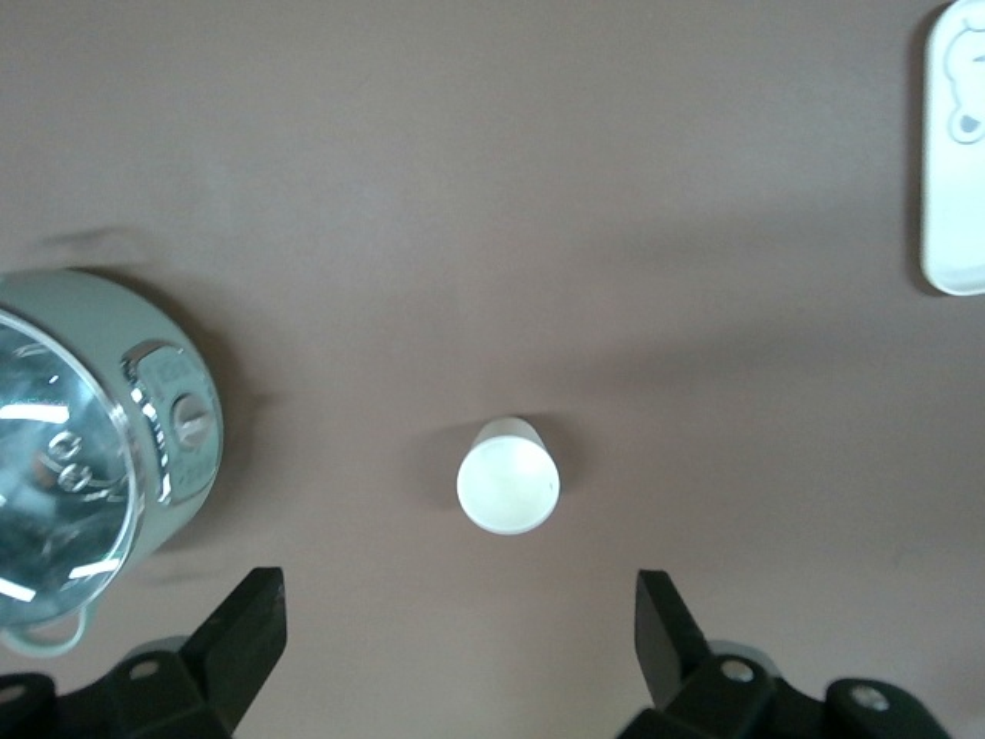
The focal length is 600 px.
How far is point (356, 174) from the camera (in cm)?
47.5
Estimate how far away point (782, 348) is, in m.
0.504
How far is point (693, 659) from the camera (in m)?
0.114
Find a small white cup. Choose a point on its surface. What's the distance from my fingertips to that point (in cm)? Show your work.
Where the fingertips would meet: pixel (459, 601), depth ≈ 16.4 cm
Small white cup: pixel (490, 484), depth ≈ 43.5 cm
Ahead = object depth − fingertip depth = 43.5 − 16.4 = 27.1 cm
Right of the fingertips ≈ 0.5 cm
Down from the fingertips ≈ 1.6 cm
Straight-line distance = √(ahead² + right² + down²) = √(27.1² + 0.5² + 1.6²) = 27.2 cm
